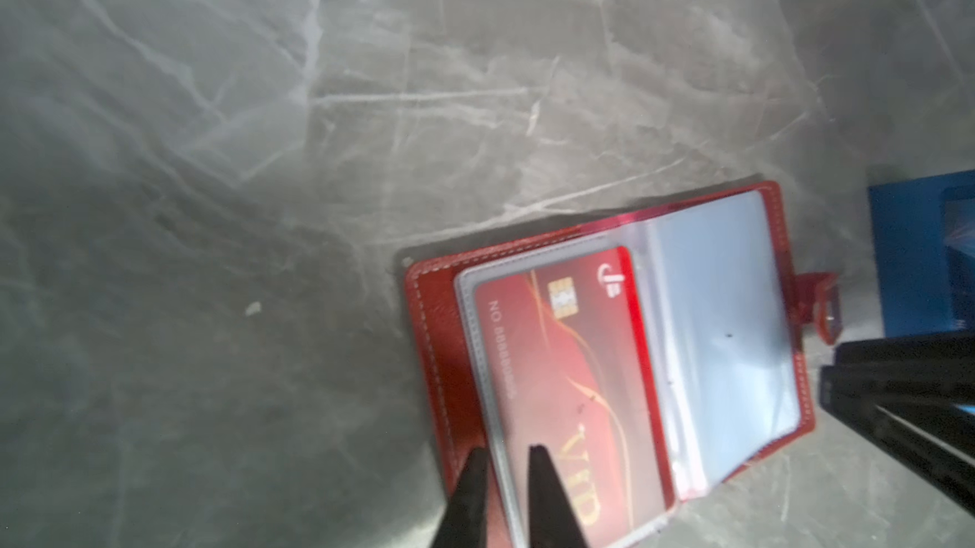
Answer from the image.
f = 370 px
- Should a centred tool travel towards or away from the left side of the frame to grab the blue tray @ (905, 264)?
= away from
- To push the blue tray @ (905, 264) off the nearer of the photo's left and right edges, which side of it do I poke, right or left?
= left
